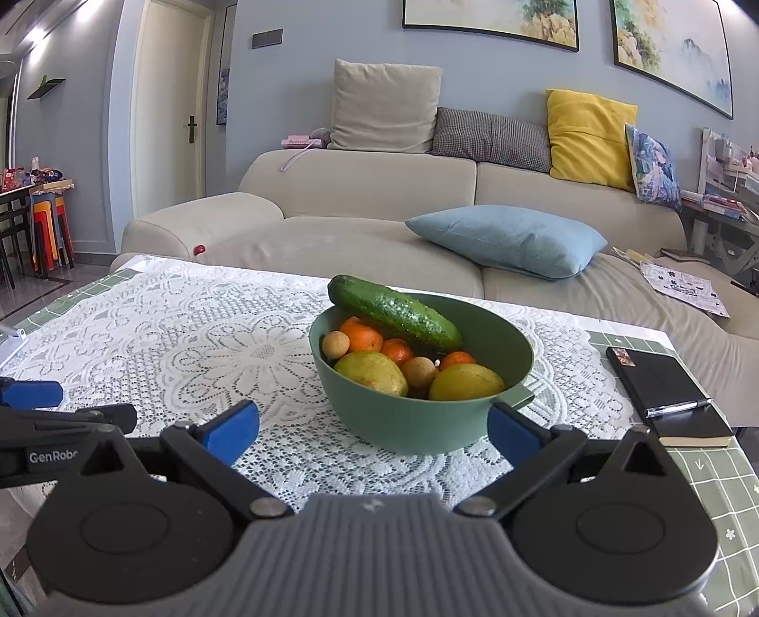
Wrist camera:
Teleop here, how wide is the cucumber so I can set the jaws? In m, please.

0.037

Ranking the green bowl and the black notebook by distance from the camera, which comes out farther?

black notebook

